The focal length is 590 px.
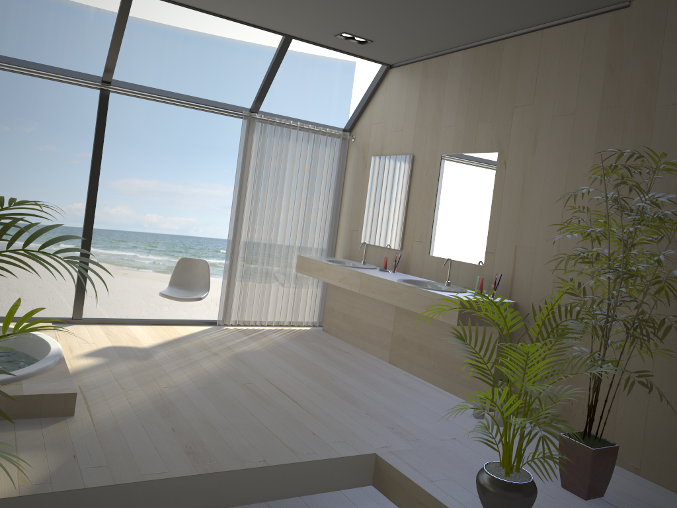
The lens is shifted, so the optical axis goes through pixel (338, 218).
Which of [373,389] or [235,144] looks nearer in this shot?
[373,389]

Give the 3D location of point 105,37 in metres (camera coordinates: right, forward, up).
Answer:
(-5.78, 14.52, 4.50)

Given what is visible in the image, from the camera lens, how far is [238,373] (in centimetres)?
423

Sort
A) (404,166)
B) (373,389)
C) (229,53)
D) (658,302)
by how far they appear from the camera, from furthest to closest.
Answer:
(229,53) → (404,166) → (373,389) → (658,302)

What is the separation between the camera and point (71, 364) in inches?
155

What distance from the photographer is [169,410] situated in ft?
11.0

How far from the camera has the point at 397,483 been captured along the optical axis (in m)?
2.92

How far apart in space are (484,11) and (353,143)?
95.6 inches

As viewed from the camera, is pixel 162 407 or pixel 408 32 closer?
pixel 162 407

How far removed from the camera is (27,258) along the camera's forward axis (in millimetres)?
14020

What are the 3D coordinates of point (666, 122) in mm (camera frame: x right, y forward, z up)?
(1863, 3329, 550)

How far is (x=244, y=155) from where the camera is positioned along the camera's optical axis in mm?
5625

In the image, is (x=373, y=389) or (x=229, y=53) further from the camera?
(x=229, y=53)

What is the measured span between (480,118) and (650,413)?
240cm

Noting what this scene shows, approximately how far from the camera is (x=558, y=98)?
3989mm

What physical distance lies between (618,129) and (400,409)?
2.25 metres

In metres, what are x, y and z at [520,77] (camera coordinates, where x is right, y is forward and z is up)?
(1.34, 4.31, 1.04)

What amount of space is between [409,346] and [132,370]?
2.18 meters

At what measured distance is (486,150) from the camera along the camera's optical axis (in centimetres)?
453

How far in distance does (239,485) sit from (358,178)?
150 inches

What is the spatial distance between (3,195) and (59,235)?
5.01 ft

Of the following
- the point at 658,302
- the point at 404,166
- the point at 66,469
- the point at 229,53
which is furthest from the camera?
the point at 229,53

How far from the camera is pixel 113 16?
47.8 ft
